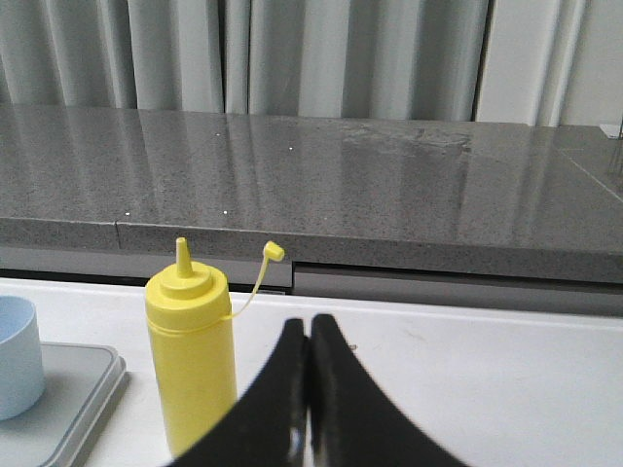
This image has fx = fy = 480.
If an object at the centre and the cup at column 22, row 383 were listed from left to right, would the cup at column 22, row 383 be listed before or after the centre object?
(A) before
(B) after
A
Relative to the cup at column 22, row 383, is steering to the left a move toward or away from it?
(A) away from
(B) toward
B
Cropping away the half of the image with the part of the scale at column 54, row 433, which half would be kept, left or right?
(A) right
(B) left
A
